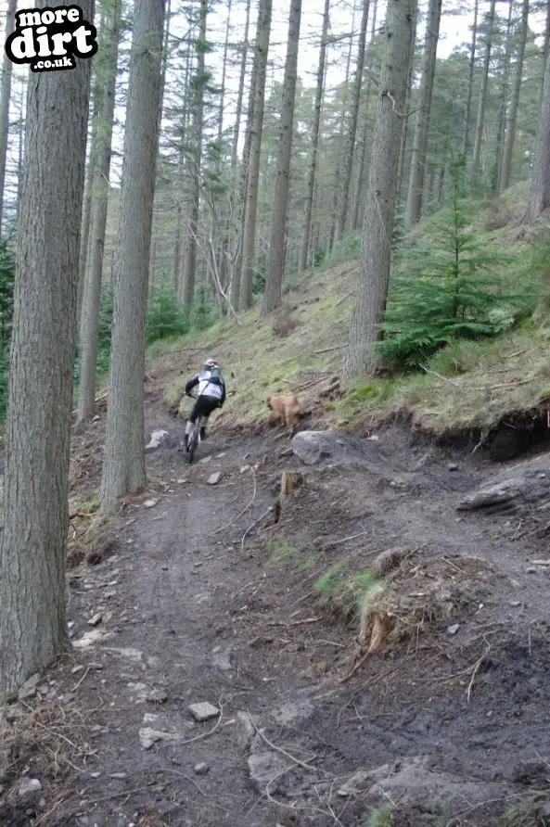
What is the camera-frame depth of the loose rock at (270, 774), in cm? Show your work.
Opposite edges: (282, 757), (256, 788)
Actual span parallel to the image plane ≈ 23.9 cm
Apparent span = √((282 − 256)² + (788 − 757)²) = 40 px
Focal length ≈ 650 px
Distance from the camera = focal length × actual span ÷ apparent span = 650 × 23.9 ÷ 40 = 388.4 cm
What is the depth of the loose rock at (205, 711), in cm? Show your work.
Opposite edges: (188, 711), (219, 711)
Actual span parallel to the image plane ≈ 21.5 cm
Apparent span = 219 − 188 = 31 px
Distance from the camera = focal length × actual span ÷ apparent span = 650 × 21.5 ÷ 31 = 450.8 cm
